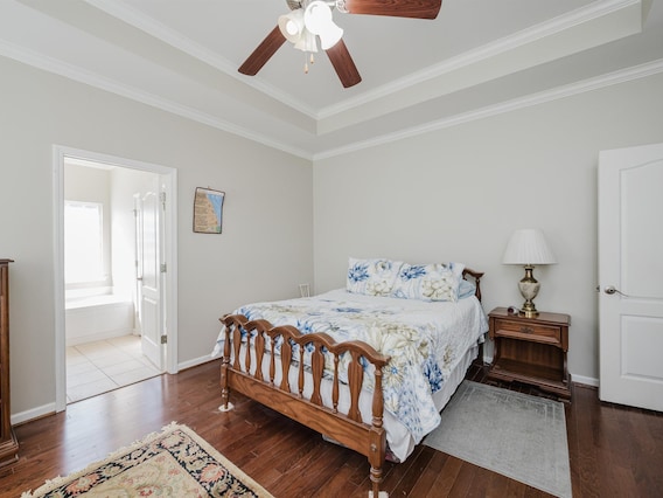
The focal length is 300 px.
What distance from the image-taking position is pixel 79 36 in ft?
6.94

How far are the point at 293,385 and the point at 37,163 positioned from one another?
2.59 metres

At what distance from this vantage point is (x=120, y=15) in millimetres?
2242

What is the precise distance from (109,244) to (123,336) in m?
1.71

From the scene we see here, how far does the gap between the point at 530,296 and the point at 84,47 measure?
421cm

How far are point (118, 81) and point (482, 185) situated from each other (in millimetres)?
3722

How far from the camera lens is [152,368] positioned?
10.8 ft

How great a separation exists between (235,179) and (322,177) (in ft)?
5.01

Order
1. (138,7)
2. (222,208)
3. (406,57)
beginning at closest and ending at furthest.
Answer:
(138,7)
(406,57)
(222,208)

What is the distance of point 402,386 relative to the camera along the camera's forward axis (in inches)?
63.6

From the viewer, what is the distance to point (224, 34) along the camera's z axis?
8.33 ft

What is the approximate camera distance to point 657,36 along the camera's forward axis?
2212mm

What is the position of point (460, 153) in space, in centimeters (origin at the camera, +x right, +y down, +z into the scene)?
(149, -110, 351)

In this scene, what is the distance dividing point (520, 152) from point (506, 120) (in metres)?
0.38

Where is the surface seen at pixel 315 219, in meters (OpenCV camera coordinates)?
(-0.26, -0.48, 4.92)

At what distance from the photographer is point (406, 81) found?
126 inches

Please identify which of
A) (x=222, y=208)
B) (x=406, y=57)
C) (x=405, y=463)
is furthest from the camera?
(x=222, y=208)

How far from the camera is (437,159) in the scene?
3670 millimetres

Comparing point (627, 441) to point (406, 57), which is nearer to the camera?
point (627, 441)

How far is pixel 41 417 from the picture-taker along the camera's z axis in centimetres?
231

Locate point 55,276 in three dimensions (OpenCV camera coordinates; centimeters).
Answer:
(-222, 22, 242)

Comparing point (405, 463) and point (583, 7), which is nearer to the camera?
point (405, 463)

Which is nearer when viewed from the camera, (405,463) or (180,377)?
(405,463)
